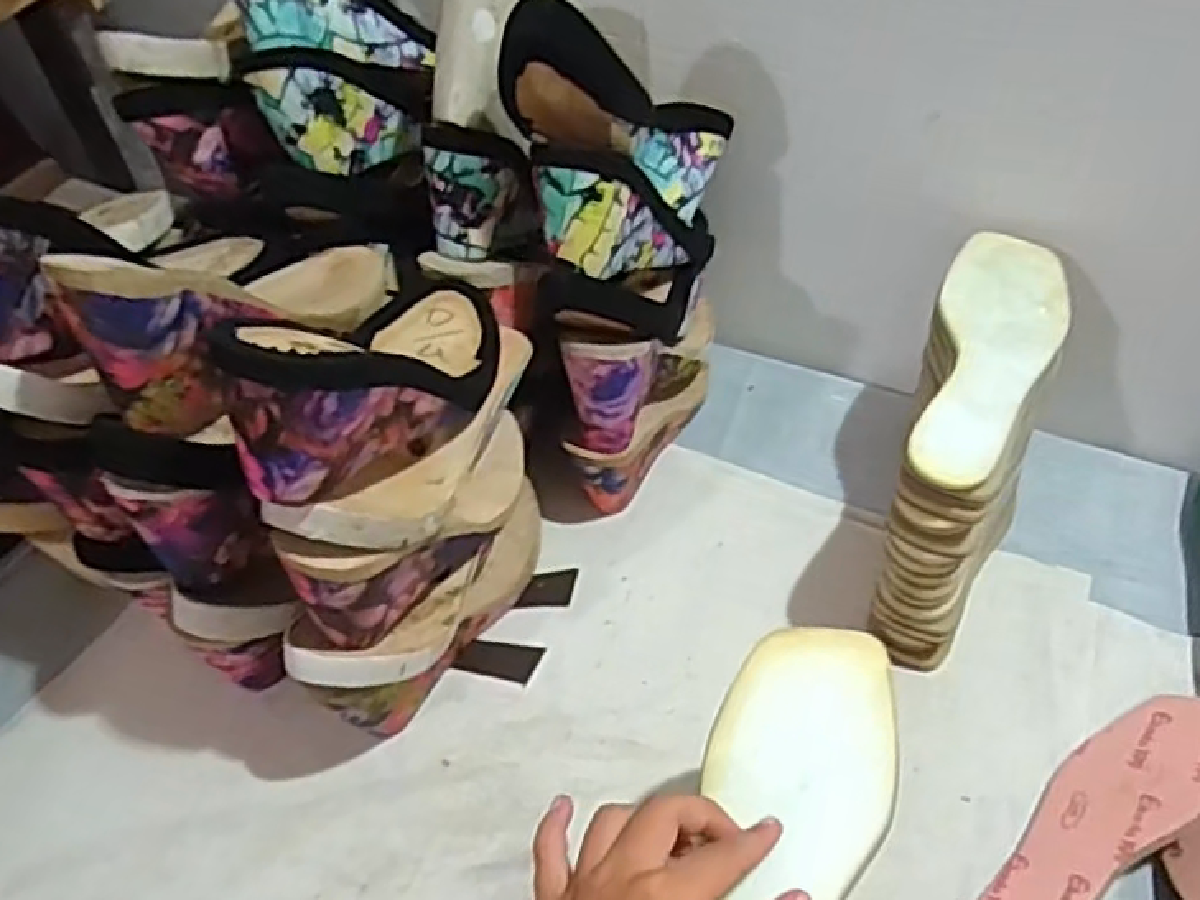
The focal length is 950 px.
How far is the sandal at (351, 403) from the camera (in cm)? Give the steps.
Edges: (210, 355), (531, 355)
True size ≈ 17.8 cm
Apparent size = 531 - 210 = 321 px
Distance = focal length * true size / apparent size = 950 * 17.8 / 321 = 52.7 cm
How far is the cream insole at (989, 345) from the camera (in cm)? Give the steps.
Edges: (1022, 239), (947, 489)
True size ≈ 16.8 cm
Apparent size = sqrt((1022 - 947)^2 + (489 - 239)^2) = 261 px
Distance = focal length * true size / apparent size = 950 * 16.8 / 261 = 61.1 cm
